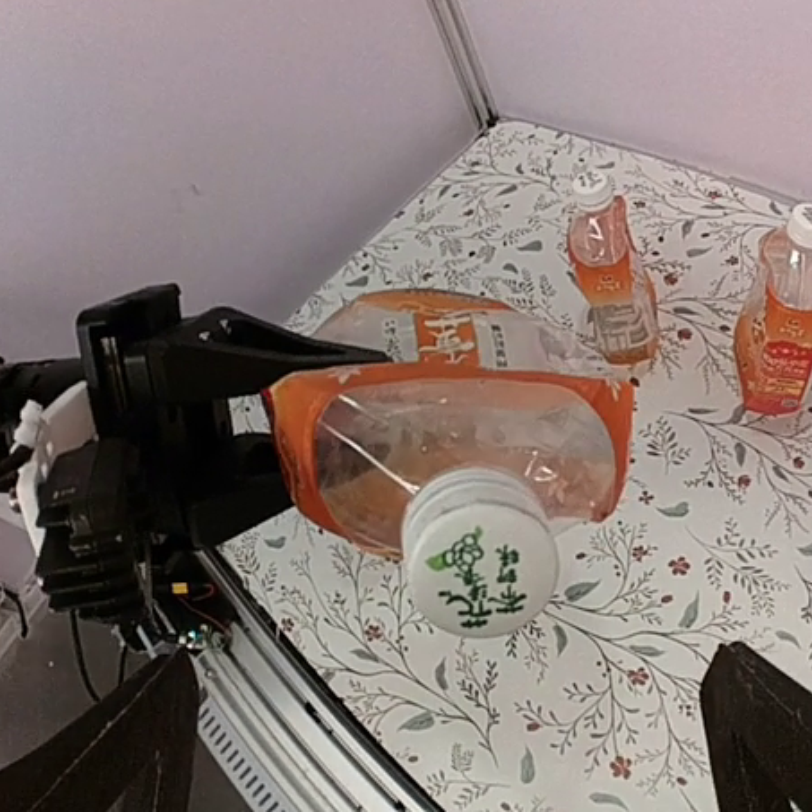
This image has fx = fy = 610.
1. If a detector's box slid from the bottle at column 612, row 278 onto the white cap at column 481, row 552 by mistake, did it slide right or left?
left
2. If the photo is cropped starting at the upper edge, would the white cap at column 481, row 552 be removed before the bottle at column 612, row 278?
no
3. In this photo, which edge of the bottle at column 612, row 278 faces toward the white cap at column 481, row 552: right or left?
left
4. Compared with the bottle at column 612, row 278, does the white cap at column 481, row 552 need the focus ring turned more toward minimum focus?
yes
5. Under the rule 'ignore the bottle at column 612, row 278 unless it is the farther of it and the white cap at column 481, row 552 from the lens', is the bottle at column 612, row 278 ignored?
no
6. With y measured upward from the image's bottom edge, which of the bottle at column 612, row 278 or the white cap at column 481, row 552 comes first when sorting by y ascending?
the white cap
